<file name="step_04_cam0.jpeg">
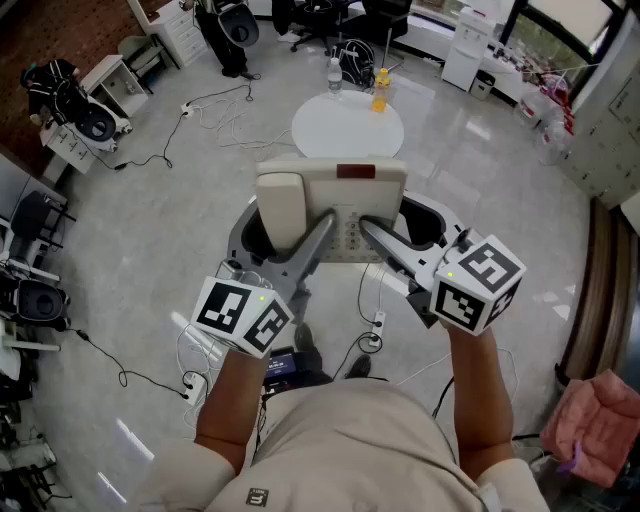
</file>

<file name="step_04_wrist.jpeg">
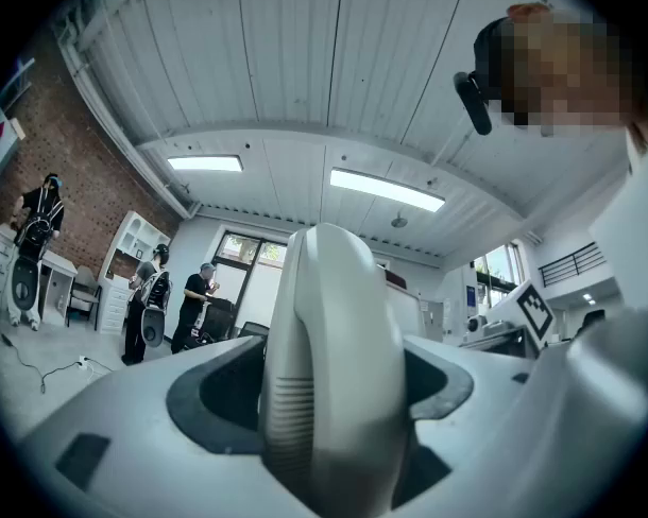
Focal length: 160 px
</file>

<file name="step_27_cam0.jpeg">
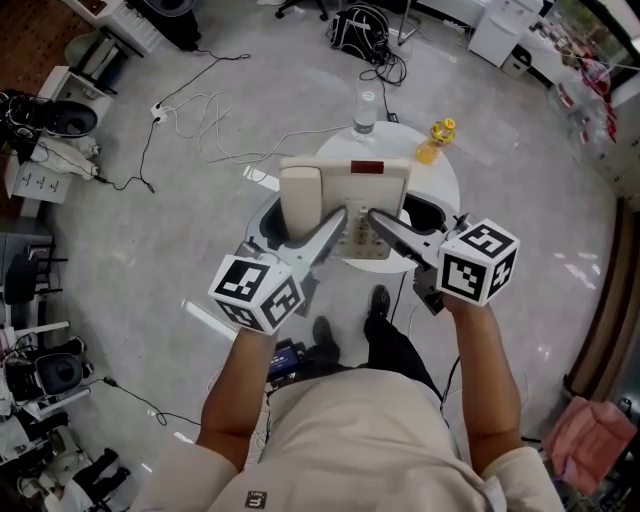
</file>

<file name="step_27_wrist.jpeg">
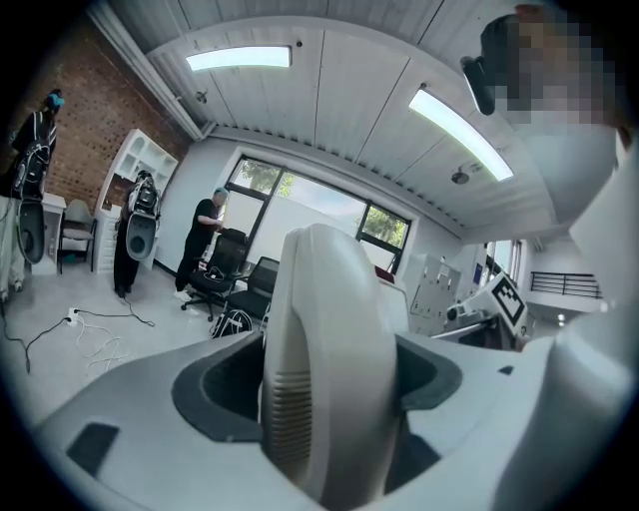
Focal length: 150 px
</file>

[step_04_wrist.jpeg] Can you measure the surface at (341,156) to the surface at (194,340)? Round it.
10 feet

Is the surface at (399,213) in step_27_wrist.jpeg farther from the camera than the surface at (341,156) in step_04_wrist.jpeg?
Yes

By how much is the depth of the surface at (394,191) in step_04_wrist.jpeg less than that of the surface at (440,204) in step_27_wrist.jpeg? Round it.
3 feet

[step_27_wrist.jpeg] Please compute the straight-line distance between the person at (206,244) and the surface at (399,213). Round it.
11 feet

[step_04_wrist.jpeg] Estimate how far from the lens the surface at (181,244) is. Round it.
9 feet

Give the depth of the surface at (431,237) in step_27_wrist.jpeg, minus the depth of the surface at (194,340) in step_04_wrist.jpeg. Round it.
2 feet

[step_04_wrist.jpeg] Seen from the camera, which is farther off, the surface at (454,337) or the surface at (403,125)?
The surface at (454,337)

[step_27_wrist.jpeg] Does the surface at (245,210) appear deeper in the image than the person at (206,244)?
Yes

